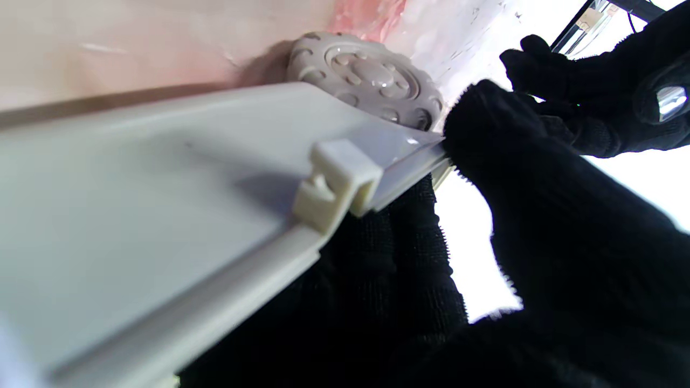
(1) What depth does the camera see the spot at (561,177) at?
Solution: 6.0 cm
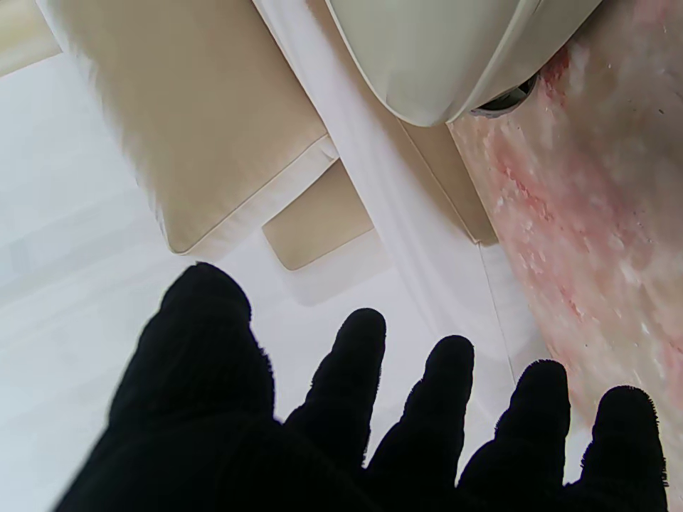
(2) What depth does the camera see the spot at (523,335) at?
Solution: 47.9 cm
